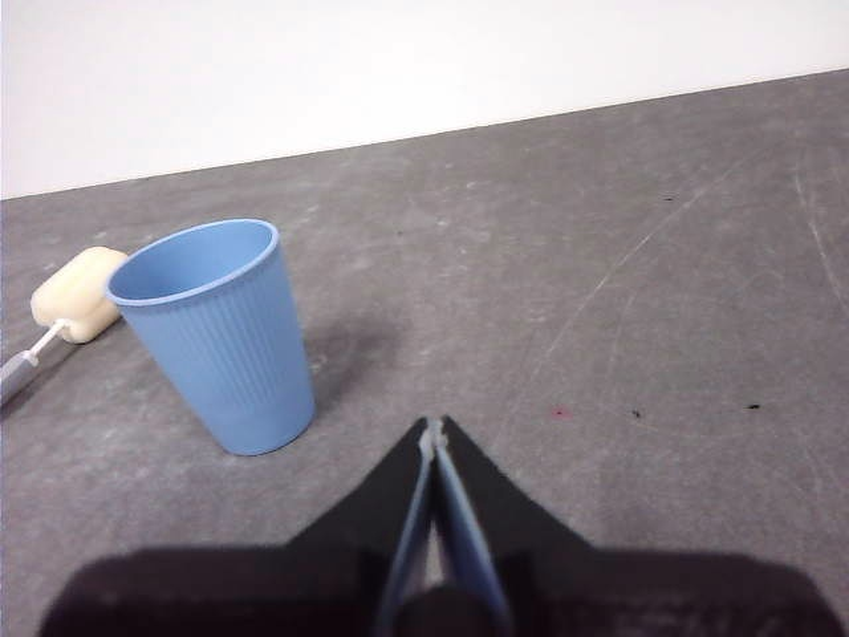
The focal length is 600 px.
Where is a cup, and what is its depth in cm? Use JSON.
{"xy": [204, 295], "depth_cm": 25.5}
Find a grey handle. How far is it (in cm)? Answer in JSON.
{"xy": [16, 374], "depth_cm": 40.4}
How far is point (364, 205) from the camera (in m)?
0.595
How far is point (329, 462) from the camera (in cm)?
30.1
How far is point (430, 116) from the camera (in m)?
0.748
